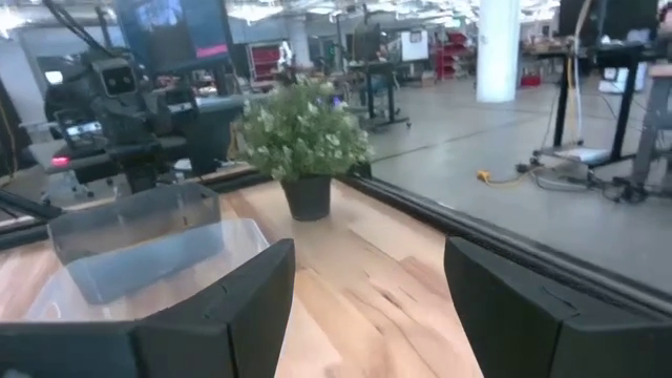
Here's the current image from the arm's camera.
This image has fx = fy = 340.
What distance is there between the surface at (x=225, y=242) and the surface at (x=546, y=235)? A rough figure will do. 213 centimeters
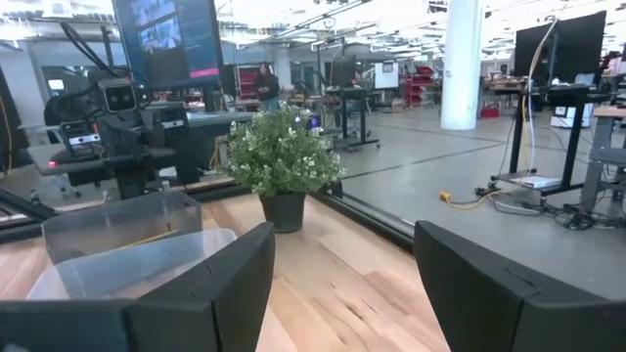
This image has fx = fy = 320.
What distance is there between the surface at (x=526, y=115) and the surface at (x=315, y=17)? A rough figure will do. 338 centimeters
